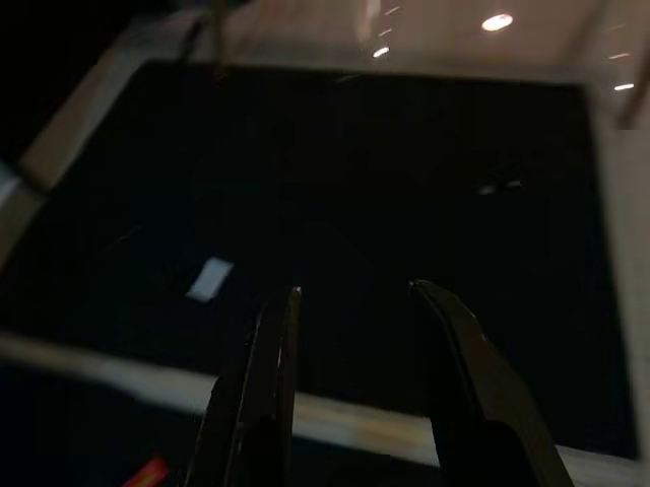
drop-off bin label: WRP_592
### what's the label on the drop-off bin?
WRP_592

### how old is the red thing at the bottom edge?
can't tell from the photo

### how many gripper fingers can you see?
two

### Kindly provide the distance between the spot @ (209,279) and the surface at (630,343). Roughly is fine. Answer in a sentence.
The real-world distance between the spot @ (209,279) and the surface at (630,343) is approximately 78 centimeters.

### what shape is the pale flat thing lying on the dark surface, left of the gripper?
roughly a rectangle

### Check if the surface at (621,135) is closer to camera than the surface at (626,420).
No

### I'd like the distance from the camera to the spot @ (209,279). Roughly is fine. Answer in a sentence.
The distance between the lens and the spot @ (209,279) is 85 centimeters.

